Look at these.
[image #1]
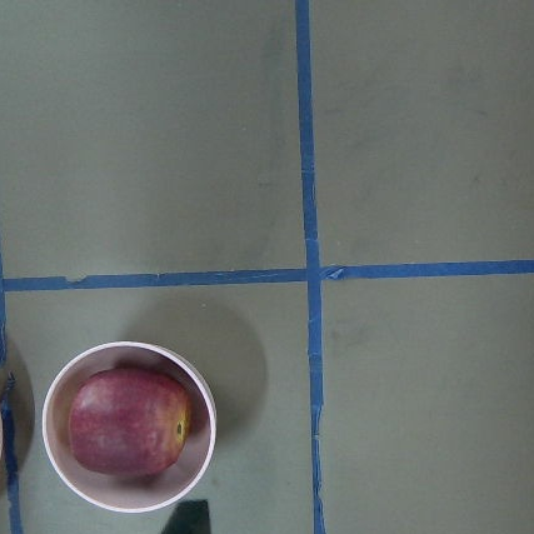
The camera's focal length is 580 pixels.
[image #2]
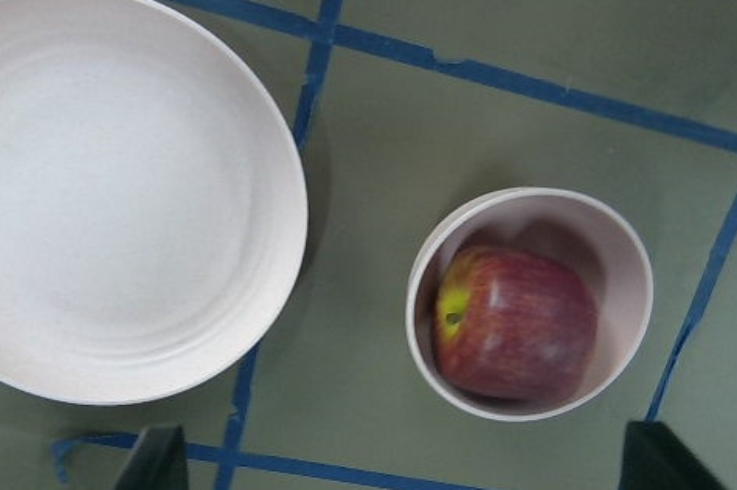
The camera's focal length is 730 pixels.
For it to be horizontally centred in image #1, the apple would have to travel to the right.
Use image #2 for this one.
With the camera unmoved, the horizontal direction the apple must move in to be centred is left.
